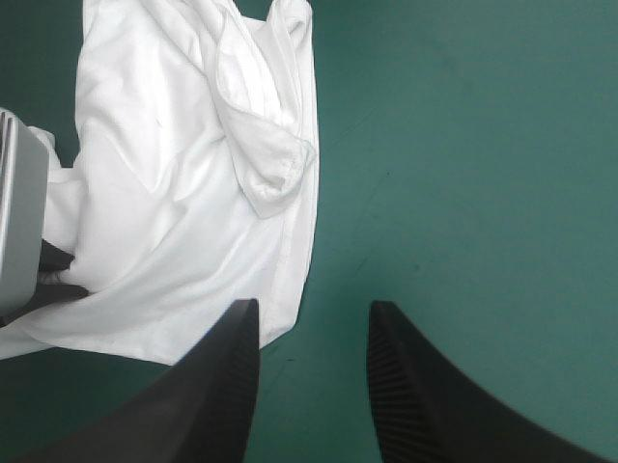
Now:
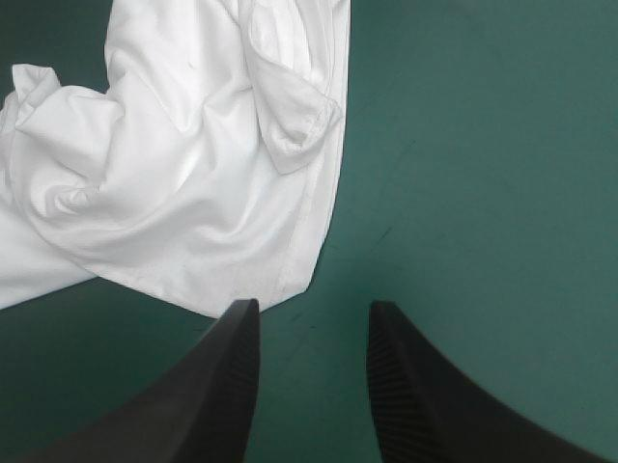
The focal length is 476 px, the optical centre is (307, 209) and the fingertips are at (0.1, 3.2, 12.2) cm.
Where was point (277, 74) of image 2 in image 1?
[249, 122]
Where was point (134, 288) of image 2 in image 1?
[109, 353]
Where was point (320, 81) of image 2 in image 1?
[291, 123]
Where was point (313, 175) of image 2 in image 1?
[291, 215]
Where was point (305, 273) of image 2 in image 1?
[290, 316]
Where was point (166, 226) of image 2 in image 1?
[142, 286]
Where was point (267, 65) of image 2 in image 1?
[238, 113]
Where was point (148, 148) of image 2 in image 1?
[118, 211]
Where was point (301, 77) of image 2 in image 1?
[273, 122]
